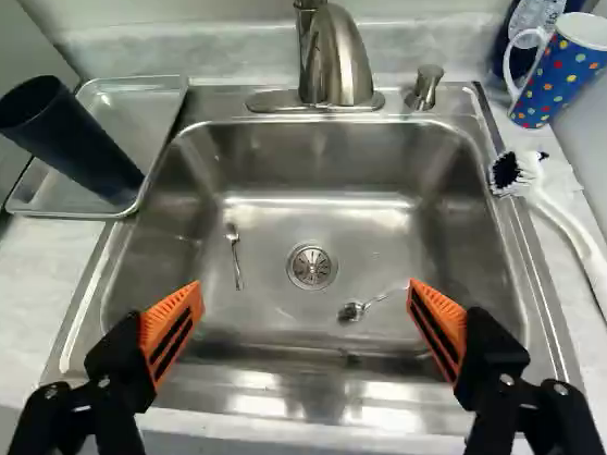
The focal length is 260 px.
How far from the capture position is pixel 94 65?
52.9 cm

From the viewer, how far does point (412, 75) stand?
511mm

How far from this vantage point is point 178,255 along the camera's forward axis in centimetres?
50.1

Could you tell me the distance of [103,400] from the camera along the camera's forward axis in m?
0.097

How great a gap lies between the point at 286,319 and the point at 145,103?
20.67 inches

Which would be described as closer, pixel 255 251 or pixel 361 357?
pixel 361 357

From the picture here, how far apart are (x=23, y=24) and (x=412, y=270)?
82.5cm

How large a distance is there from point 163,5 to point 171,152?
0.261 m

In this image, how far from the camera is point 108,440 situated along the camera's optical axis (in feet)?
0.277

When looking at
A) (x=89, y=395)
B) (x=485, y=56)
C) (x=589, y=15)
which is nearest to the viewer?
(x=89, y=395)

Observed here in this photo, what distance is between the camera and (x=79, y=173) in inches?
13.50

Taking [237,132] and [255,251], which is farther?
[255,251]

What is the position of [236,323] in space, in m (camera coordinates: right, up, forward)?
(-0.135, -0.194, 0.524)

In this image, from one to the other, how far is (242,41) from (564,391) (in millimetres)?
600

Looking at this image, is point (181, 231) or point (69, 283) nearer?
point (69, 283)

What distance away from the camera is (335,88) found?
24.4 cm

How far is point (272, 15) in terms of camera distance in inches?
18.21

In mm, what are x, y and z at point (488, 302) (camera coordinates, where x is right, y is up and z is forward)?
(256, -103, 360)

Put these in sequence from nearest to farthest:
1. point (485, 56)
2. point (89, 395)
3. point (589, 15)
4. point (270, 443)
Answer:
point (89, 395), point (270, 443), point (589, 15), point (485, 56)

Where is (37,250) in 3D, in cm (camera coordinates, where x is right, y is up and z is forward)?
(-41.1, -3.6, 39.3)

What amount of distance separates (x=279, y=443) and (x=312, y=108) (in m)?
0.495

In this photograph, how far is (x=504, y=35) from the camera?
42.5 cm

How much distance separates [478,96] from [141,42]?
64.1 cm
